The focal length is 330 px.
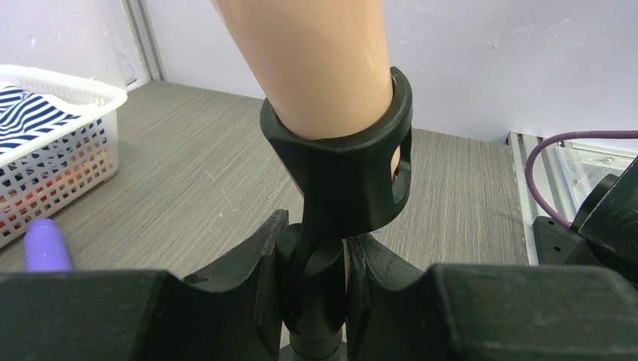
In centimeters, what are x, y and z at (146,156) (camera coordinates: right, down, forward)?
(-25.2, -3.9, 47.2)

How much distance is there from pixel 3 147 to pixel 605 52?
2.301ft

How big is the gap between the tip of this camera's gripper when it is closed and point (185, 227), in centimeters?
26.1

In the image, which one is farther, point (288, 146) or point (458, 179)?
point (458, 179)

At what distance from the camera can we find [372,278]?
0.075 metres

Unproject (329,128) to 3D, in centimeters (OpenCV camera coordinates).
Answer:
(0.3, -1.3, 7.5)

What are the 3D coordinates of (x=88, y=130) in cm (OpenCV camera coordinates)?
(-25.6, -5.8, 35.7)

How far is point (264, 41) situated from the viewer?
6.3cm

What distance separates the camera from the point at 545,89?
1.564 feet

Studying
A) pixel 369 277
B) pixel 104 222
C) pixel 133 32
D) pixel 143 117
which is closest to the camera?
pixel 369 277

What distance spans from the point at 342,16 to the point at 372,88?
1.8 cm

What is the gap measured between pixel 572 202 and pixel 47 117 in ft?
2.191

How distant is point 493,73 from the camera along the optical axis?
0.487 m

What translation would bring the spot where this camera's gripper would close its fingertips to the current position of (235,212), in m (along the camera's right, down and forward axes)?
(-0.095, 0.017, 0.233)

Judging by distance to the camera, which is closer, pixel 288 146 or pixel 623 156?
pixel 288 146

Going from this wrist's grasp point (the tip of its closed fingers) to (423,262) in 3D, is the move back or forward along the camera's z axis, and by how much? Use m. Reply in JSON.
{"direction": "forward", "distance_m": 0.182}

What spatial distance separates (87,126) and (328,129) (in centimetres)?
38.0

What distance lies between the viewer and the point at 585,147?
0.501 metres

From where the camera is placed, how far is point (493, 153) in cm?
49.4

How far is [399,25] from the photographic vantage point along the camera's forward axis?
0.492 metres

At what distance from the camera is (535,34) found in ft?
1.451

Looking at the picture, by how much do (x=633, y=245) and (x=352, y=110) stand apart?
0.802 ft

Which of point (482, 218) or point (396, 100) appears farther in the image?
point (482, 218)

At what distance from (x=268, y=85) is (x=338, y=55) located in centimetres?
1.8

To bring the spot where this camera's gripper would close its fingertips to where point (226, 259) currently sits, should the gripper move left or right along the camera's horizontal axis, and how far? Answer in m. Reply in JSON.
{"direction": "left", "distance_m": 0.024}

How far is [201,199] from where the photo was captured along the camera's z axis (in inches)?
15.77

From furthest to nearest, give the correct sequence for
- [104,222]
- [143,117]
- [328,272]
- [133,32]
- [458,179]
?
[133,32], [143,117], [458,179], [104,222], [328,272]
